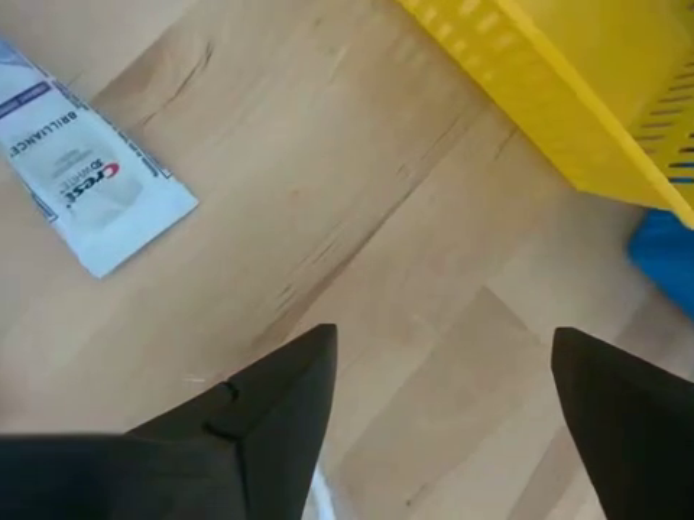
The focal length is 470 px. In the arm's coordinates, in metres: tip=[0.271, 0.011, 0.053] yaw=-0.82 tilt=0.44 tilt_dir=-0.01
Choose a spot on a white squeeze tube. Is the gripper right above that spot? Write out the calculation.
White squeeze tube: pixel (73, 163)
Spot straight below the gripper: (382, 307)
Error right in the picture ≈ -0.094 m
Error up in the picture ≈ 0.047 m
Picture right, in the arm's axes = (cos(yaw), sin(yaw)) = (cos(-0.82), sin(-0.82)) = (0.682, -0.731)
Picture up, in the arm's axes = (-sin(yaw), cos(yaw)) = (0.731, 0.682)
Move = error right × picture right + error up × picture up = -0.094 × (0.682, -0.731) + 0.047 × (0.731, 0.682) = (-0.030, 0.101) m
Target = tip + move = (0.271, 0.011) + (-0.030, 0.101) = (0.241, 0.112) m
Distance to move = √((-0.030)² + 0.101²) = 0.105 m
Lined up (within 0.02 m)? 0.105 ≥ 0.02, so no
